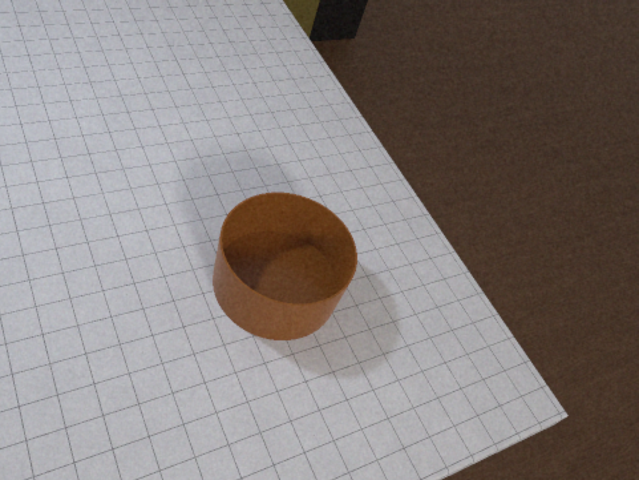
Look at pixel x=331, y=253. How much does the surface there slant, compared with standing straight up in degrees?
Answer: 2
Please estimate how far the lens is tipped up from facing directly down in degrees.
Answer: 41
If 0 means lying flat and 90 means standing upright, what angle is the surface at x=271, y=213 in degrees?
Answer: 89
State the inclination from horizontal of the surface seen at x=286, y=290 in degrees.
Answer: 0
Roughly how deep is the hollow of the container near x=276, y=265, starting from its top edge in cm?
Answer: 6.0
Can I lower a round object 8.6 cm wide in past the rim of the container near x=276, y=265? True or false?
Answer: True
